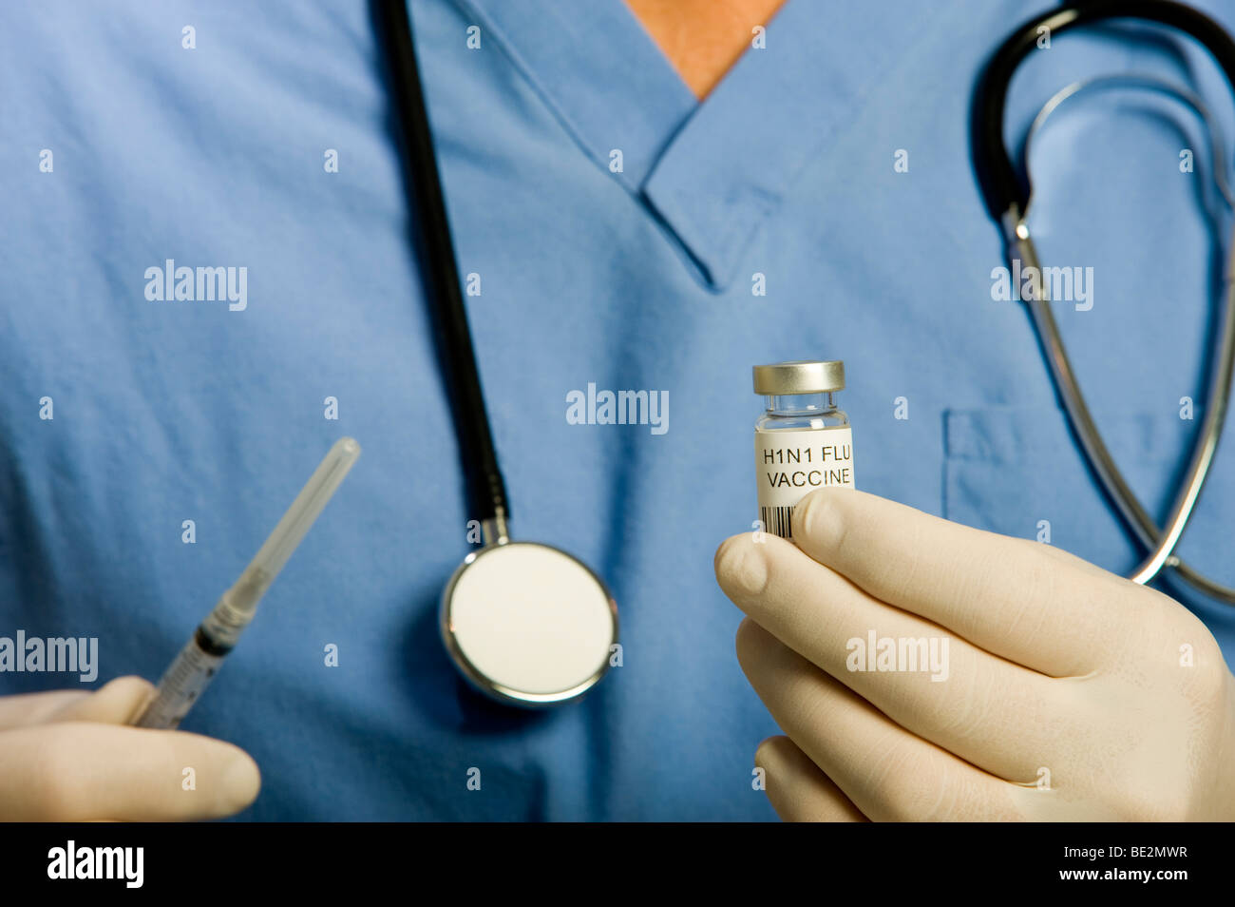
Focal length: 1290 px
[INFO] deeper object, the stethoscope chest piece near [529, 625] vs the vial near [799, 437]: The stethoscope chest piece.
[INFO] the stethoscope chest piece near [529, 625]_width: 0.043m.
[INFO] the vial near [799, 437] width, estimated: 0.020m.
